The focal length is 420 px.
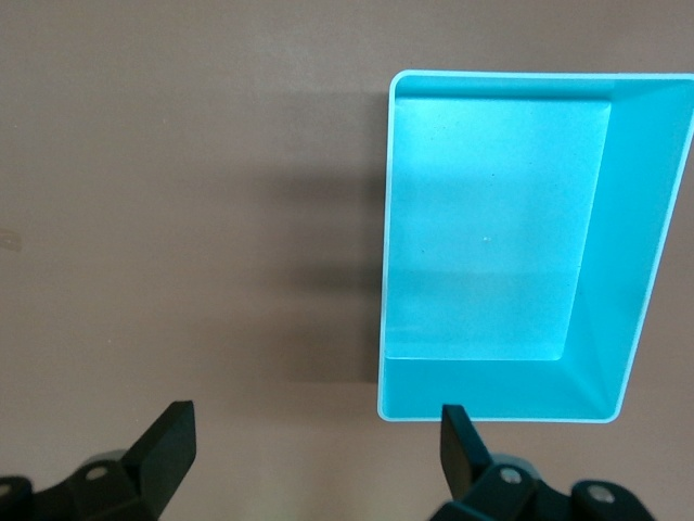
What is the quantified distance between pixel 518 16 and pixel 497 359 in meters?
0.367

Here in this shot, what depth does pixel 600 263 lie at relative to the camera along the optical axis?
43.5cm

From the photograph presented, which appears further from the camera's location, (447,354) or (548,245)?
(447,354)

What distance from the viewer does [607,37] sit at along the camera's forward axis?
395 mm

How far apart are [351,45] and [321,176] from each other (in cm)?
12.8

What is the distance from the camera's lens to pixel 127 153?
1.412ft

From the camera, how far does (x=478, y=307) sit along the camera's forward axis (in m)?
0.484

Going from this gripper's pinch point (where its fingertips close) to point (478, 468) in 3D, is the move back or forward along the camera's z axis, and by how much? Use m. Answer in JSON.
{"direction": "back", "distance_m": 0.051}

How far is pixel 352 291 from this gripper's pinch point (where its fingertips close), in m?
0.316

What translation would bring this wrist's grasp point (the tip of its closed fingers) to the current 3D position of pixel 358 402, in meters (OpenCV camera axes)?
(0.022, 0.116, 0.362)

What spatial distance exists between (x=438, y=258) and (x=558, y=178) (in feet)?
0.492

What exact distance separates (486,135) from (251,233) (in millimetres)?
267

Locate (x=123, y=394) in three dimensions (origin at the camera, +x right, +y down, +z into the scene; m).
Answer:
(-0.285, 0.166, 0.523)

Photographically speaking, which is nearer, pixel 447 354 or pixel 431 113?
pixel 431 113

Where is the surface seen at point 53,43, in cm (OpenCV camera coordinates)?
(-28.4, -20.9, 39.9)

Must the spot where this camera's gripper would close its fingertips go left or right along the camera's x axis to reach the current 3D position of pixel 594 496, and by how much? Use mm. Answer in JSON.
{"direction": "right", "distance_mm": 67}

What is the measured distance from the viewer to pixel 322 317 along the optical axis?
488mm

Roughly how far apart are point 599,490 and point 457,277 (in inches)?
15.07

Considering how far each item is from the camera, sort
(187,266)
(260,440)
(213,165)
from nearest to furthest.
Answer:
(213,165)
(187,266)
(260,440)

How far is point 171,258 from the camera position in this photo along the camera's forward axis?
0.466 m

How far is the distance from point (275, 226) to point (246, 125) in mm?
107

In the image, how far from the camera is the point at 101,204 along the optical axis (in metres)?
0.447

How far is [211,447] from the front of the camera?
0.549 meters

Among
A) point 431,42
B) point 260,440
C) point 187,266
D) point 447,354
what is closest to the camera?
point 431,42

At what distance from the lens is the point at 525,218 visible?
45.1 cm

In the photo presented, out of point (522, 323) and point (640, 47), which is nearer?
point (640, 47)

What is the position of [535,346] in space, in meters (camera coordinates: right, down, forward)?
(0.222, 0.101, 0.501)
